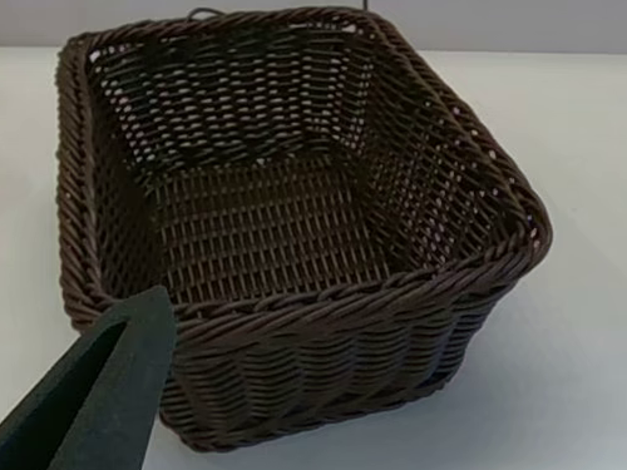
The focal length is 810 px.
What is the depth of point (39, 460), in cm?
9.0
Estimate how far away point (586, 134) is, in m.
0.601
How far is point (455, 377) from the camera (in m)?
0.399
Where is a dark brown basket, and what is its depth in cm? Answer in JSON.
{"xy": [287, 179], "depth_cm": 53.8}
